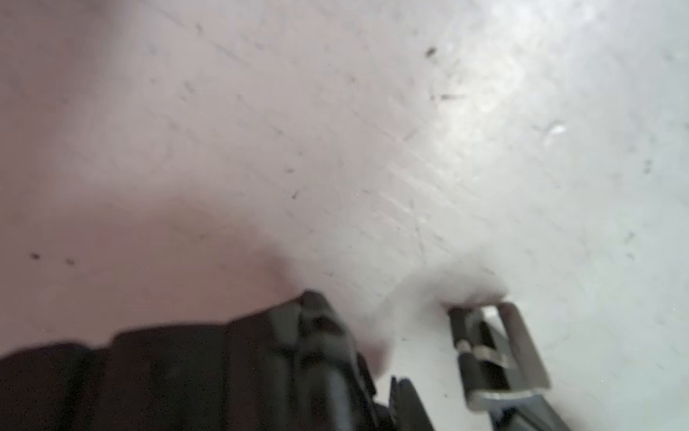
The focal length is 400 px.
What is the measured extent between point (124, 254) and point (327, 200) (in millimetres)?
43

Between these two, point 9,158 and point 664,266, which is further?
point 664,266

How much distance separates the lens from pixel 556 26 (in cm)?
6.1

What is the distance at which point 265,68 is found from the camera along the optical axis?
6.2 cm

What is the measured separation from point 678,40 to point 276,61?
0.215 feet

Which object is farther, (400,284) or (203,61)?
(400,284)

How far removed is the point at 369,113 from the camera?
6.7 centimetres

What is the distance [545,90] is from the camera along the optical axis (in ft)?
0.218

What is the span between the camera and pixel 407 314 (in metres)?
0.095

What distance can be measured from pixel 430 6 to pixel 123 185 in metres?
0.061

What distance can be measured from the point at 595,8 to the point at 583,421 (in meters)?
0.111

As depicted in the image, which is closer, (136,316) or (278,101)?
(278,101)

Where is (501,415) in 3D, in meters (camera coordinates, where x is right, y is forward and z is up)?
(0.029, 0.077, -0.034)

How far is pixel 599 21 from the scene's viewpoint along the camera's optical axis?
6.1 cm

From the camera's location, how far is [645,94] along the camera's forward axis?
2.67 inches

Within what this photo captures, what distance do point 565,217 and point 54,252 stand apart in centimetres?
10.3

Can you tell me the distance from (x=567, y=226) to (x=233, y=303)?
0.239 ft

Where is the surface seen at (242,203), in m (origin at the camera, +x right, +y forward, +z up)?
(-0.020, 0.076, 0.003)

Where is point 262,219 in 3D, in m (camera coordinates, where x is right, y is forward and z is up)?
(-0.016, 0.078, 0.000)

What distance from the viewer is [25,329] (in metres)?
0.091

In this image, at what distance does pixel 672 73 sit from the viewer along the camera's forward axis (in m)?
0.066
